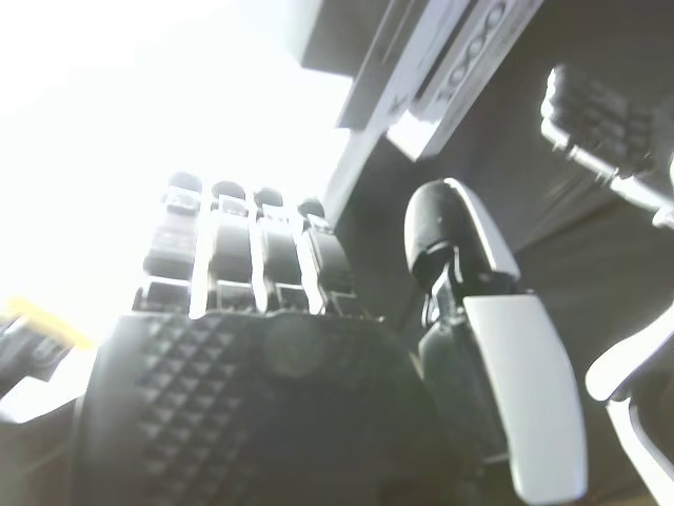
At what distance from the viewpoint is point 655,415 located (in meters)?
0.564

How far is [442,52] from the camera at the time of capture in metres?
0.209

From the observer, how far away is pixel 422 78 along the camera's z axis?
8.51 inches

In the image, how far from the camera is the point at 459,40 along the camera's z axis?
20.9 centimetres

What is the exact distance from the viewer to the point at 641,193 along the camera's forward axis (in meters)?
0.363

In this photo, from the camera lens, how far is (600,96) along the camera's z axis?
35.1cm

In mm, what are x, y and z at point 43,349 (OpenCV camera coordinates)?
(-189, 44, 212)

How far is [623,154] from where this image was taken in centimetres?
34.1

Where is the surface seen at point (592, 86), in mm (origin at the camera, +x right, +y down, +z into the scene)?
(252, -197, 351)

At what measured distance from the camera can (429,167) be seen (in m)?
1.076

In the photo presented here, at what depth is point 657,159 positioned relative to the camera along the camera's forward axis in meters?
0.352
